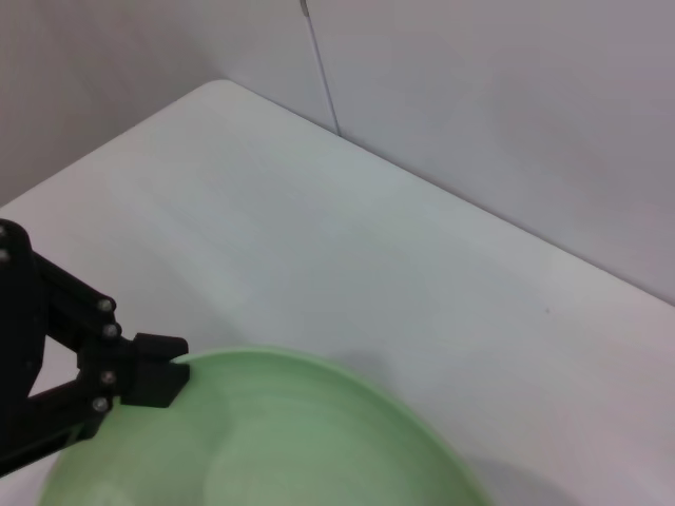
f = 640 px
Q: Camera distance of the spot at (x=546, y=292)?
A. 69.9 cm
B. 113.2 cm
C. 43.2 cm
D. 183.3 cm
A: C.
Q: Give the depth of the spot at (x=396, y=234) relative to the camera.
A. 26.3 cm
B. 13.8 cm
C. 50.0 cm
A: C.
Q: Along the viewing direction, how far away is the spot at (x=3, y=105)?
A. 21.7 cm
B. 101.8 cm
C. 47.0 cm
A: B.
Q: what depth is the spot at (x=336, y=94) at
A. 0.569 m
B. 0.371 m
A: A.
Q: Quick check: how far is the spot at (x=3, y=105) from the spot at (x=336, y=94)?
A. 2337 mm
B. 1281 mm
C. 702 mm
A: C.
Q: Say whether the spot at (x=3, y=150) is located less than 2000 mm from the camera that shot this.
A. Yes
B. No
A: A.
